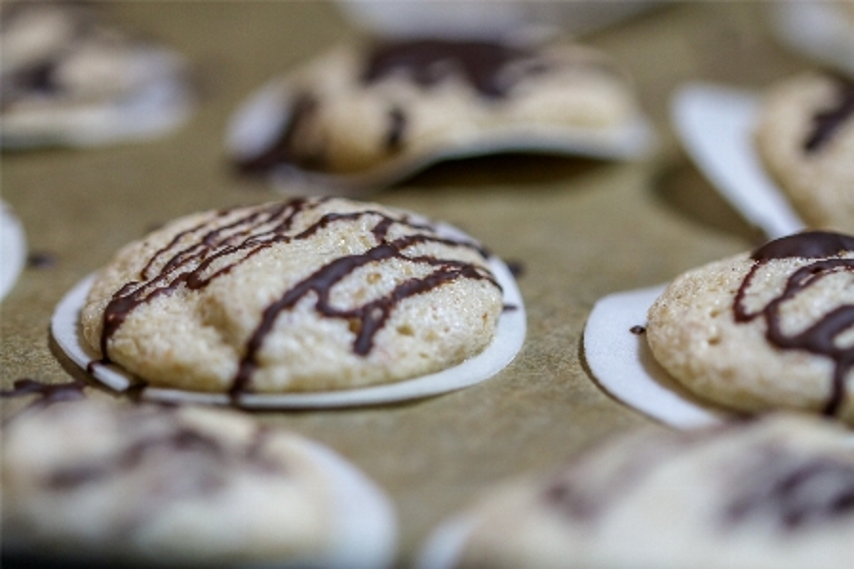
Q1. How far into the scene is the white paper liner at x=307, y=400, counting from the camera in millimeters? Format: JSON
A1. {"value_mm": 191}

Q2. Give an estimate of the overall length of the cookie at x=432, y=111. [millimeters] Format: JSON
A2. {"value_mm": 77}

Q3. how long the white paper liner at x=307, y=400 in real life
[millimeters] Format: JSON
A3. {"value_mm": 61}

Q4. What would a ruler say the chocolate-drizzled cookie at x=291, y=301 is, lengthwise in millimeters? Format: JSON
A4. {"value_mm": 57}

